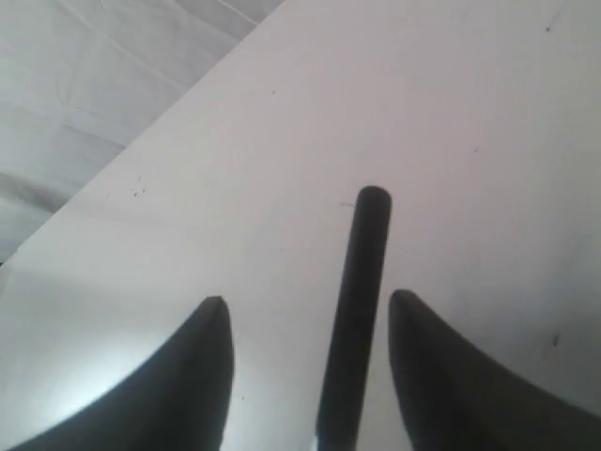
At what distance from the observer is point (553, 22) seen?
0.14m

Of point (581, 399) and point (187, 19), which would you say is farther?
point (187, 19)

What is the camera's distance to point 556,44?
5.23 inches

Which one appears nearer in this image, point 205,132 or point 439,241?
point 439,241

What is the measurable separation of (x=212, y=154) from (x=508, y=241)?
0.734 ft

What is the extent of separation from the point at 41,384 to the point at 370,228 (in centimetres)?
48.6

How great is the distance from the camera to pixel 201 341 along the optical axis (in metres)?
0.09

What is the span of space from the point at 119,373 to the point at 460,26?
0.29 metres

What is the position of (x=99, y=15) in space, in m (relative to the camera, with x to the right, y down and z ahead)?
(-0.206, -0.195, 0.479)

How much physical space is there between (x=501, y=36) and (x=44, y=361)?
52.1 cm

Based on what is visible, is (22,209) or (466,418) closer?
(466,418)

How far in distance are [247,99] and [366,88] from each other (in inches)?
4.63

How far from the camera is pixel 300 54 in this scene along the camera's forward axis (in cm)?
25.5

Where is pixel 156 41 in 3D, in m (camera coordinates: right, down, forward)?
(-0.155, -0.177, 0.504)

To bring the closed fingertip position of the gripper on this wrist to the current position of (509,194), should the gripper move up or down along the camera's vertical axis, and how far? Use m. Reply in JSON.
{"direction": "up", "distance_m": 0.037}

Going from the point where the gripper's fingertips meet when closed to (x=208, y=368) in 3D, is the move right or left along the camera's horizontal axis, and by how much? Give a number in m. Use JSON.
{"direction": "left", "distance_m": 0.021}

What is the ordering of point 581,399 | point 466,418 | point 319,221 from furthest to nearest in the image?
1. point 319,221
2. point 581,399
3. point 466,418

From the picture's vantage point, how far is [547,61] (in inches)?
5.26

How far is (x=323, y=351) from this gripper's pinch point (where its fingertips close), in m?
0.05

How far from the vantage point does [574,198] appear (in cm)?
11.5

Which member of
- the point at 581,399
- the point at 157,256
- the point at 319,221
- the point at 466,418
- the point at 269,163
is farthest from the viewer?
the point at 157,256

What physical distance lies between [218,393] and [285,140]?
0.504 ft

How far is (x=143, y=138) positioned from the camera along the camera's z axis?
0.48 meters

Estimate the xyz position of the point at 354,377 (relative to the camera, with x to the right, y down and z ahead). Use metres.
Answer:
(0.011, 0.033, 0.089)

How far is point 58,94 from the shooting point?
2.046 ft

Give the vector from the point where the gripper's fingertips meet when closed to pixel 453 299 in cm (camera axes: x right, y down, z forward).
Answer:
(4.2, -0.7, 1.2)

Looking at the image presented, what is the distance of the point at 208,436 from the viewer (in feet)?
0.32
